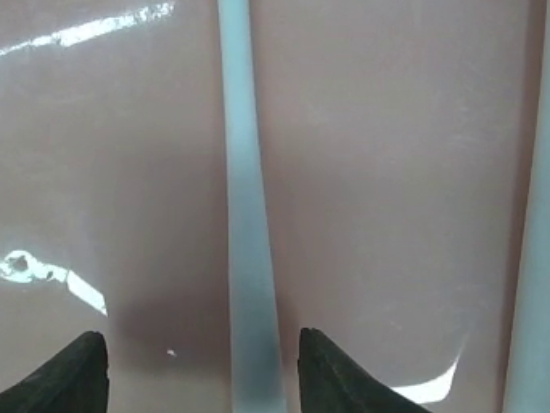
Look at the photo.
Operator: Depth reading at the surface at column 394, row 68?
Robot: 14.3 centimetres
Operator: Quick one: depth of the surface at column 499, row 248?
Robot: 15.4 centimetres
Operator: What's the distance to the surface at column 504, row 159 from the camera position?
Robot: 14.9 centimetres
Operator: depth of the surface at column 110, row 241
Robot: 15.0 centimetres
